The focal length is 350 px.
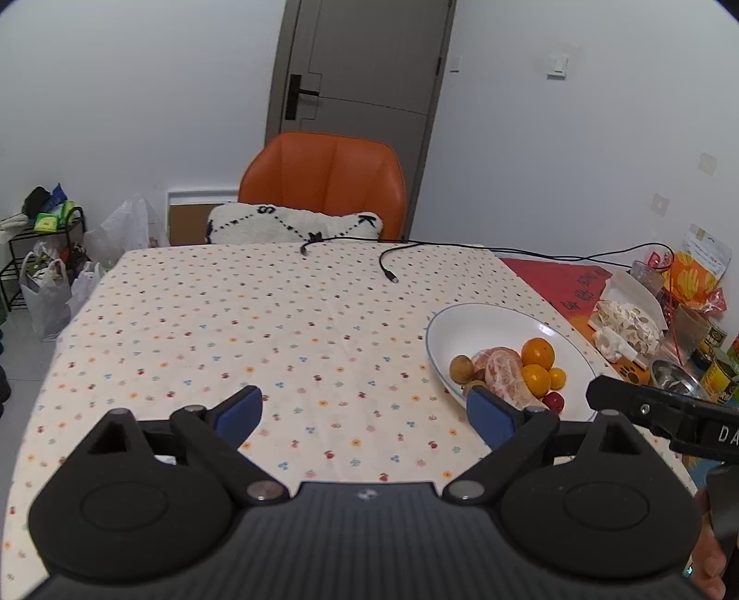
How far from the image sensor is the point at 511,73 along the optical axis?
3.610 ft

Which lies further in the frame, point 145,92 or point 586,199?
point 145,92

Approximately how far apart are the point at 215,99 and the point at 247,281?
1.40m

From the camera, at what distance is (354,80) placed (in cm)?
146.2

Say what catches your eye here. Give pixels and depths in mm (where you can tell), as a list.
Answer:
- dotted tablecloth [259, 332]: 368 mm
- kumquat [557, 377]: 342 mm
- white plate [467, 323]: 403 mm
- longan [462, 368]: 331 mm
- small red fruit [553, 401]

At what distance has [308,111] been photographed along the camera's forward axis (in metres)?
1.49

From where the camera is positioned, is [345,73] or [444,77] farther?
[444,77]

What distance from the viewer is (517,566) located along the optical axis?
38 millimetres

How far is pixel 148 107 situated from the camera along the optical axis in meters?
1.19

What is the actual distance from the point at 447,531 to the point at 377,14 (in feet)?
6.44

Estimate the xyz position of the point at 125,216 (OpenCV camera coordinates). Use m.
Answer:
(-1.091, -0.417, 1.228)

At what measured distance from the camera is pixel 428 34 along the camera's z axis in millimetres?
1400

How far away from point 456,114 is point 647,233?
3.818ft

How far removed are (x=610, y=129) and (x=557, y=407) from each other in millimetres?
980

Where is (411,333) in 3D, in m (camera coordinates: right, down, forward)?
(0.052, 0.030, 0.411)

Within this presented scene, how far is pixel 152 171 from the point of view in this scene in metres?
1.38

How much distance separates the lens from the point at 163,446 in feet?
0.27

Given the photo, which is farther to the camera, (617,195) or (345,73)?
(345,73)
